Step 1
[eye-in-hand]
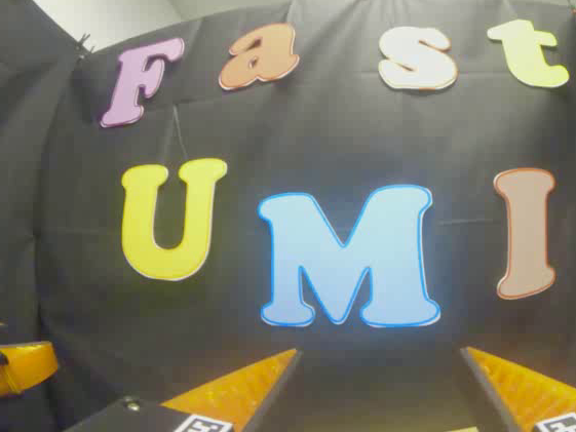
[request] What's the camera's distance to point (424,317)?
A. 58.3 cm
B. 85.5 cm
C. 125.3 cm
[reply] A
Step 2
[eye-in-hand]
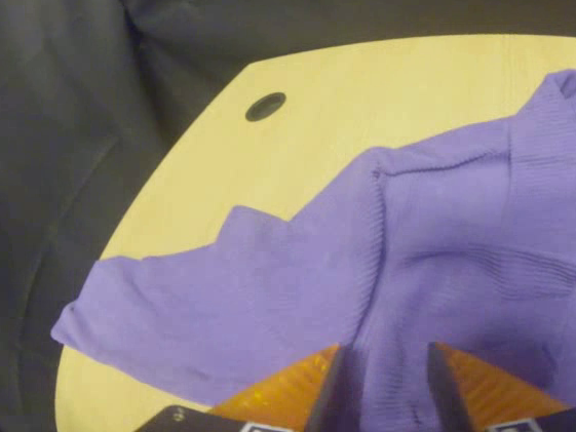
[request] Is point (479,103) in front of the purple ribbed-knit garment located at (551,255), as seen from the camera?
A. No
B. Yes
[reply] A
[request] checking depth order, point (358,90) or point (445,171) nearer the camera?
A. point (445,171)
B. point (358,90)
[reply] A
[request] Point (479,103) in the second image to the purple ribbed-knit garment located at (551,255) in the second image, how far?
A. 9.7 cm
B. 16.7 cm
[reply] B
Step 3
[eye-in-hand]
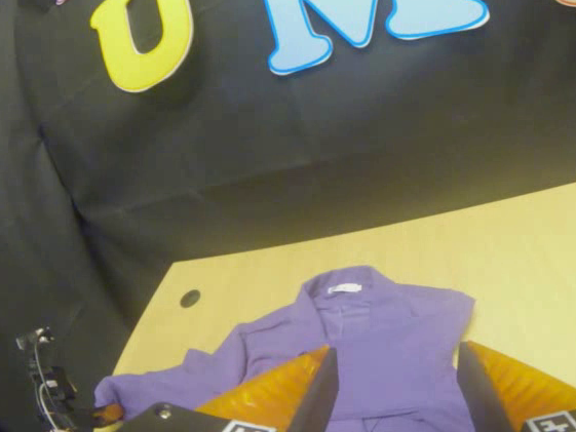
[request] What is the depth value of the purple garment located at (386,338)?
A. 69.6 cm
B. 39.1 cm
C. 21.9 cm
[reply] B
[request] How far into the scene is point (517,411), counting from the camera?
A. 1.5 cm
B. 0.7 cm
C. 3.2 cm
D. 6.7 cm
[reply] D
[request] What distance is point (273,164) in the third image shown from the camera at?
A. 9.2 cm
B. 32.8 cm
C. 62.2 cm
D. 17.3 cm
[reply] C
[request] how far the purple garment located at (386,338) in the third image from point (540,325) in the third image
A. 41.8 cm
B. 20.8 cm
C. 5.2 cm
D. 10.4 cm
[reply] B
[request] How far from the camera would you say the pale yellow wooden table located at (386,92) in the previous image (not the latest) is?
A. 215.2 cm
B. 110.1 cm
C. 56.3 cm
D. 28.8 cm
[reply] D
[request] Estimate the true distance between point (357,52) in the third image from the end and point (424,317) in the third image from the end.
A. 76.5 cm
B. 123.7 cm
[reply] A
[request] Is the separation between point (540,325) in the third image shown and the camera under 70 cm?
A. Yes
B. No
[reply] A
